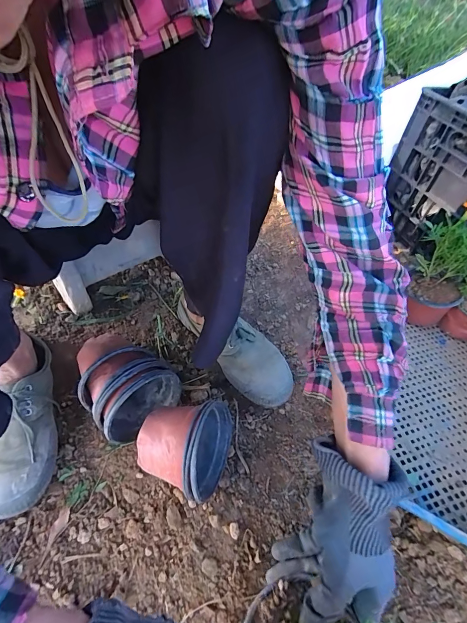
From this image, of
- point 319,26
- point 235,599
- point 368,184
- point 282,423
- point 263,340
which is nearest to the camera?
point 319,26

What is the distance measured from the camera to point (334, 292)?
0.900 ft

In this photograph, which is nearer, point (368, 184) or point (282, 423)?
point (368, 184)

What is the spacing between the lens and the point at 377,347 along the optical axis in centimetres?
26.5

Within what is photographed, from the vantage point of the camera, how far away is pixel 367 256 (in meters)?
0.263

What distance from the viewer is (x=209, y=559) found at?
329 mm

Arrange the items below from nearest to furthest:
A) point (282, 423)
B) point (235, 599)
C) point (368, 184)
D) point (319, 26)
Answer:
point (319, 26), point (368, 184), point (235, 599), point (282, 423)

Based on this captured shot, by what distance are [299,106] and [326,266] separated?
119mm

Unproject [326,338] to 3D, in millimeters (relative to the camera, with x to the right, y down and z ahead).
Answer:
(87, 25, 296)

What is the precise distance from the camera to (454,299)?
0.512m

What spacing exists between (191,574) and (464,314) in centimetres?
52.0

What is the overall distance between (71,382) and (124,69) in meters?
0.426

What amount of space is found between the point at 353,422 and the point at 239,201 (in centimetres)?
19.6

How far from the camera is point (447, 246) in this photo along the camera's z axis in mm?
492

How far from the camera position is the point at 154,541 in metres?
0.336

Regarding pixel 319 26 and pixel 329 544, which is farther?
pixel 329 544

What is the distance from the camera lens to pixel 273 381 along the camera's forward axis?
1.446 feet

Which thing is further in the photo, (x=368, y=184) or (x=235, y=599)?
(x=235, y=599)

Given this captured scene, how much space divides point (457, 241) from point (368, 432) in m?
0.373

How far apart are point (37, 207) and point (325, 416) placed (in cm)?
42.1

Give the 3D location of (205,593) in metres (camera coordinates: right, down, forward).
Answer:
(-0.027, 0.275, 0.312)

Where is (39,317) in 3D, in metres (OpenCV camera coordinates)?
(-0.299, 0.009, 0.493)

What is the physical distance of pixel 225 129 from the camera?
0.181 metres
